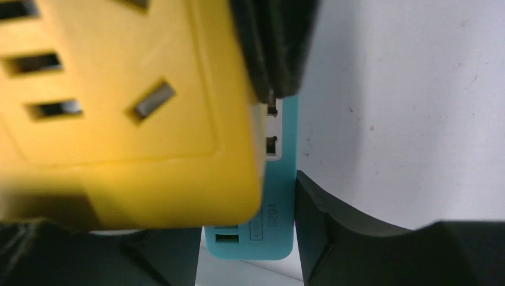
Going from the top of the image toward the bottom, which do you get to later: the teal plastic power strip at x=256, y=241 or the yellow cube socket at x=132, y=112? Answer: the teal plastic power strip
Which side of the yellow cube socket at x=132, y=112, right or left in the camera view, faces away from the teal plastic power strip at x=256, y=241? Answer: left
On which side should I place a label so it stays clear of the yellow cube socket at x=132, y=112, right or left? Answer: right
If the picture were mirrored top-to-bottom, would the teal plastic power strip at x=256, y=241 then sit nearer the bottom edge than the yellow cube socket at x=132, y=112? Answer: no
